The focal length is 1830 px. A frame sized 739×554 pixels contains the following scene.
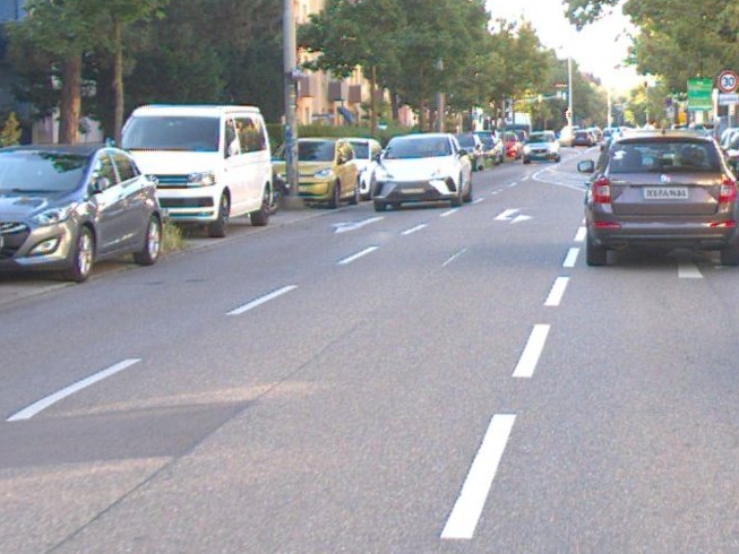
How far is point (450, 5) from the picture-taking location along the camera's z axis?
61.1 metres

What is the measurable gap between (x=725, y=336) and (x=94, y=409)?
4.87 m

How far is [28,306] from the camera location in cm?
1863

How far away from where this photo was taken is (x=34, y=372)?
1288 centimetres

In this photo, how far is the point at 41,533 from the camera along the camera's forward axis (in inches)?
287

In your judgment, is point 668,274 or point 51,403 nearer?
point 51,403

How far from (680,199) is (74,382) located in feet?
27.7

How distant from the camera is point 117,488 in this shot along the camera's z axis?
26.7 feet

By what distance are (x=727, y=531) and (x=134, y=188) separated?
17.0m

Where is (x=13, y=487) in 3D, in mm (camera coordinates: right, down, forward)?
(-1502, 850, 8282)

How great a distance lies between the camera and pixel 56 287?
20.8m

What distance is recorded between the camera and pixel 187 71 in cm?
5436

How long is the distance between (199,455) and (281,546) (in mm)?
1940

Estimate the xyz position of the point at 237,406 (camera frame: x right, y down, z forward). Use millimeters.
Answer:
(-710, 672, 10425)

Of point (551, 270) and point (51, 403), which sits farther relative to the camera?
point (551, 270)

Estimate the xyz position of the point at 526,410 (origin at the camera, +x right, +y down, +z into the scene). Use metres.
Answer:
(0.85, 0.69, 10.00)

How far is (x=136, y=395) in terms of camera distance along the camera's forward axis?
11.2 metres

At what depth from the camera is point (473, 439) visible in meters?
9.06

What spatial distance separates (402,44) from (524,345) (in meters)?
48.8

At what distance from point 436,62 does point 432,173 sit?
26897mm
